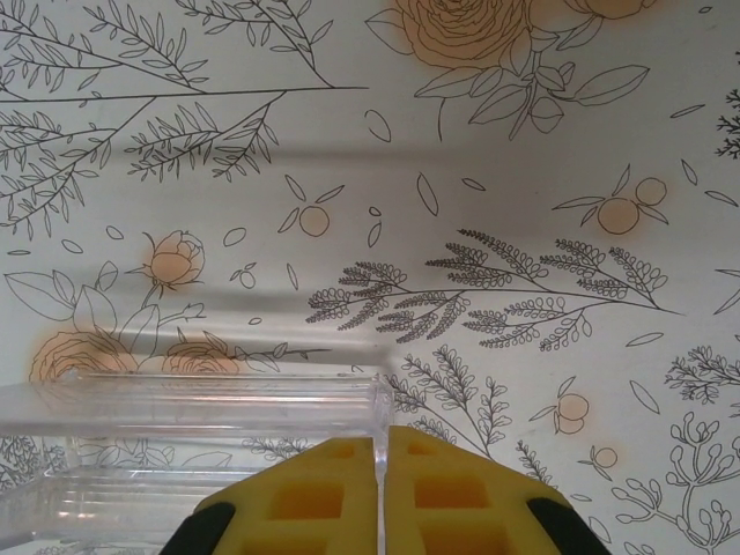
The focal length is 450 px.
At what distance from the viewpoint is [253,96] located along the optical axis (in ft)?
0.44

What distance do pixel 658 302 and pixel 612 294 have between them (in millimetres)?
14

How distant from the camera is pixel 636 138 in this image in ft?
0.42

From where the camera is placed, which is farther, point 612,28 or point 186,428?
point 186,428

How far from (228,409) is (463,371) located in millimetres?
76

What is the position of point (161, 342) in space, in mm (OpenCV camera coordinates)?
(-70, 22, 148)

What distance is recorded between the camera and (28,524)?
0.536ft

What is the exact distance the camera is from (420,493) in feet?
0.23

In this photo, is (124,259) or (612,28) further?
(124,259)

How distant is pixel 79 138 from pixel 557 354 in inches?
6.41

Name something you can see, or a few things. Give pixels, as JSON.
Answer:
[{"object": "clear plastic tray", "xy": [185, 406]}]

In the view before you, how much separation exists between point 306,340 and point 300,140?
0.06 m

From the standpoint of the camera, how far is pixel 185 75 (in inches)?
5.26

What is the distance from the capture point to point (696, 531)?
0.473 feet

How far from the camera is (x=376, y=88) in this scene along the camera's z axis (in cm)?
13.0

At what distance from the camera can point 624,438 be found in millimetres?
141

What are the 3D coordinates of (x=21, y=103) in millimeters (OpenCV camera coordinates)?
(-109, -54, 139)
